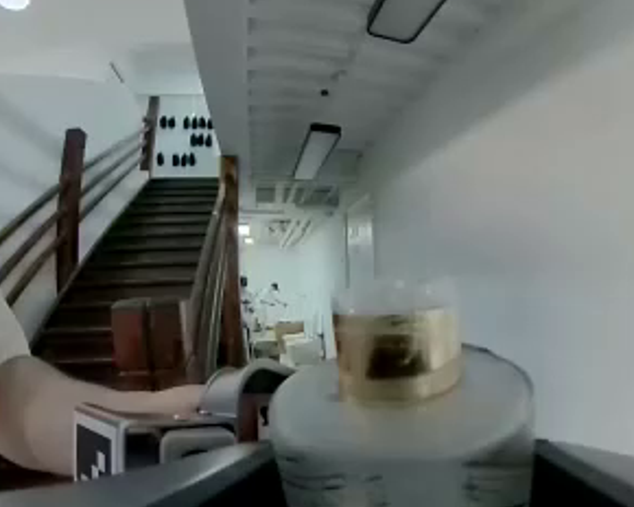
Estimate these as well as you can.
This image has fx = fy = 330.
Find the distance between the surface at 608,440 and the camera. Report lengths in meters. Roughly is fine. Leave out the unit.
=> 0.69
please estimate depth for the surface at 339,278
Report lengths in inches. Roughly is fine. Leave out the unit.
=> 181
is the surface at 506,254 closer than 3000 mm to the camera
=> yes
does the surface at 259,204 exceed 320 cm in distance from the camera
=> yes
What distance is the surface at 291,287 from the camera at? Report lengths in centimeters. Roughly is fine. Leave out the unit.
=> 735
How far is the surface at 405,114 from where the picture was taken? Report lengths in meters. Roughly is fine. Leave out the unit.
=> 2.39
